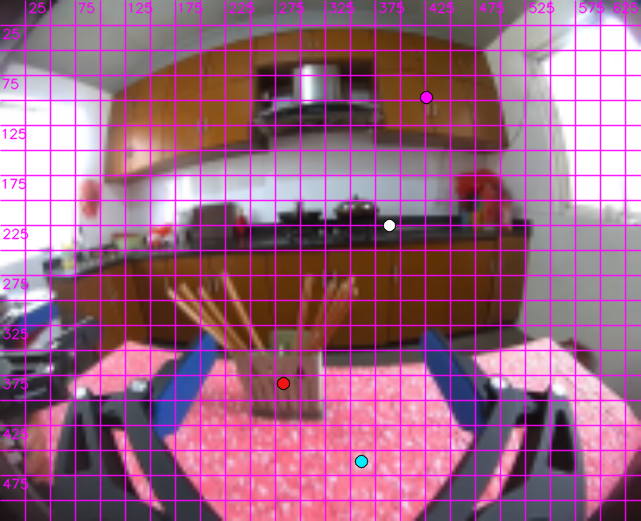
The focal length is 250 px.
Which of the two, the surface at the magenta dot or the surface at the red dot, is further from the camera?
I'd go with the surface at the magenta dot.
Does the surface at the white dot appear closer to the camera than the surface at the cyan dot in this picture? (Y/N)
N
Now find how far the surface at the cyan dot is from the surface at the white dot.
The distance is about 6.1 feet.
